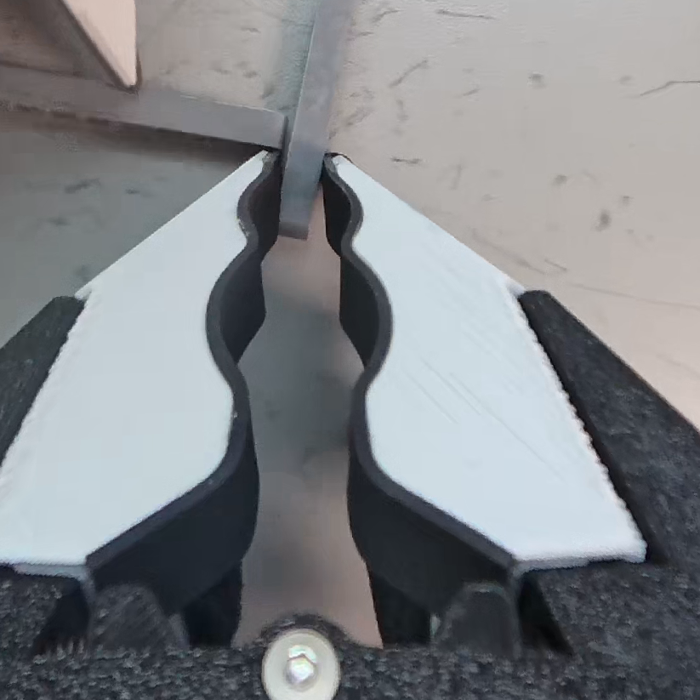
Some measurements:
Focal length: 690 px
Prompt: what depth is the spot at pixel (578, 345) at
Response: ~91 mm

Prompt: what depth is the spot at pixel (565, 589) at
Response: ~67 mm

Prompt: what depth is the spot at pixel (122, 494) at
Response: ~71 mm

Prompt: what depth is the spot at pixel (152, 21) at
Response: ~143 mm

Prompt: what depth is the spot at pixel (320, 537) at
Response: ~159 mm

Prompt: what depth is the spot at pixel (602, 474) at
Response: ~77 mm

